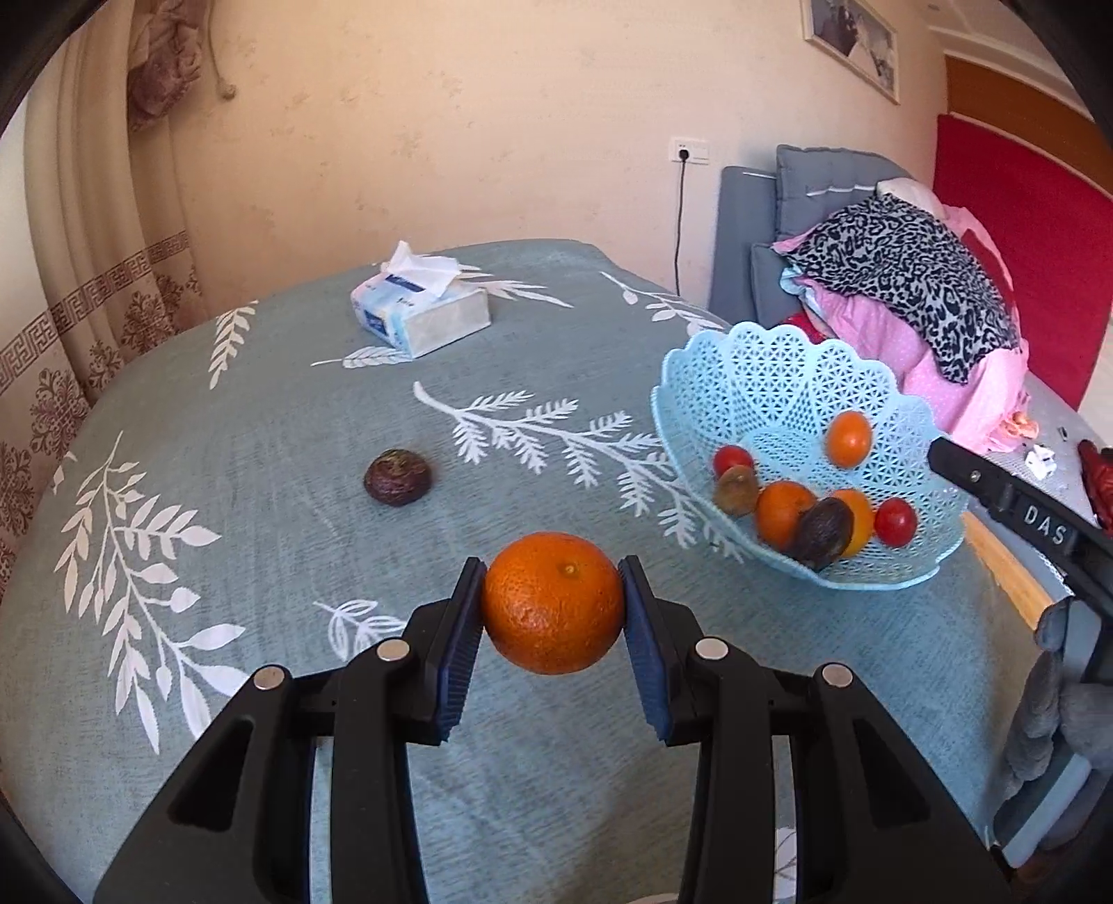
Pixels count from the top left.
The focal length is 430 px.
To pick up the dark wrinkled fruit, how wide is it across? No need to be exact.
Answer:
4 cm.
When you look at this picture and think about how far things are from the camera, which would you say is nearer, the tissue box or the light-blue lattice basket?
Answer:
The light-blue lattice basket.
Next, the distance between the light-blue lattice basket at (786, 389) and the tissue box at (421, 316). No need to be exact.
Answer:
30 cm.
